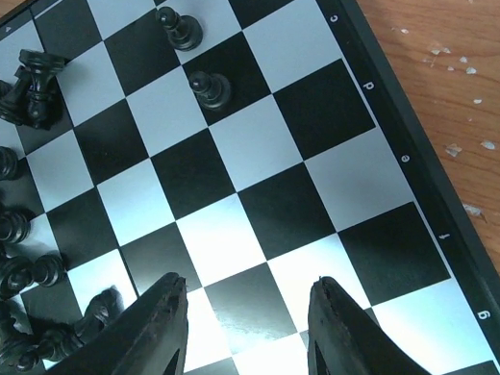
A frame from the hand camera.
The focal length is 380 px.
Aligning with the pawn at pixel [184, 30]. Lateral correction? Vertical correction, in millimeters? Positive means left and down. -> 29, -49
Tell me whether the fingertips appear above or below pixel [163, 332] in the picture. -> above
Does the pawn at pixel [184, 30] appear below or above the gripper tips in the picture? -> above
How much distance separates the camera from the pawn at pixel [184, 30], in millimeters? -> 159
